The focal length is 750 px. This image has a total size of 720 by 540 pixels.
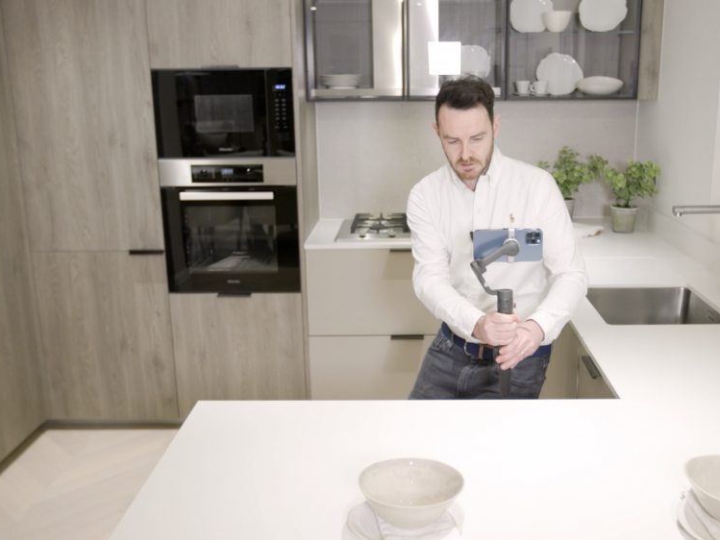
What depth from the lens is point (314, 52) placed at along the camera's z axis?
341 cm

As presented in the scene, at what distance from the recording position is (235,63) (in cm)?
315

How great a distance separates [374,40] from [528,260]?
174 centimetres

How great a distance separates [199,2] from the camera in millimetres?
3094

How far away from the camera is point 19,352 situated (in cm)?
332

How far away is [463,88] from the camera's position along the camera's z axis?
1.99m

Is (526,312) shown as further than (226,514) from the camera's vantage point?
Yes

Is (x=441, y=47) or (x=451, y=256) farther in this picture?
(x=441, y=47)

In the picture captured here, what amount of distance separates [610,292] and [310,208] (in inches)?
58.5

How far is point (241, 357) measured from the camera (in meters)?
3.46

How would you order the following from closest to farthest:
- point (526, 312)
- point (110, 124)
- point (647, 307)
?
point (526, 312), point (647, 307), point (110, 124)

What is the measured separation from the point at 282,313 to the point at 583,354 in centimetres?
157

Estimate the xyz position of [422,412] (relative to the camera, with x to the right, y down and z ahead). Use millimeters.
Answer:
(133, 304, 1597)

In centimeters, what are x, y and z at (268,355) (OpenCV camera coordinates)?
(-41, 38, 344)

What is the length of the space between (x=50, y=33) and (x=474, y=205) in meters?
2.03

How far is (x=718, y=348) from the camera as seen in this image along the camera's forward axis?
6.59 feet

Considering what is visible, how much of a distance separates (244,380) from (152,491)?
216 centimetres

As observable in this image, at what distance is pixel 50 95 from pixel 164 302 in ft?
3.23

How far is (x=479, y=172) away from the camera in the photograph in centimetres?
213

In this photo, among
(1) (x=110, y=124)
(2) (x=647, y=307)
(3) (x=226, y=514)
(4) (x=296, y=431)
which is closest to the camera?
(3) (x=226, y=514)

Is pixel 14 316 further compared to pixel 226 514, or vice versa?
pixel 14 316

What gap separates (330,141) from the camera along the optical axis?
3.84 m

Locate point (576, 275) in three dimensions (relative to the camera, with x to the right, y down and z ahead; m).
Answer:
(0.60, 0.01, 2.06)
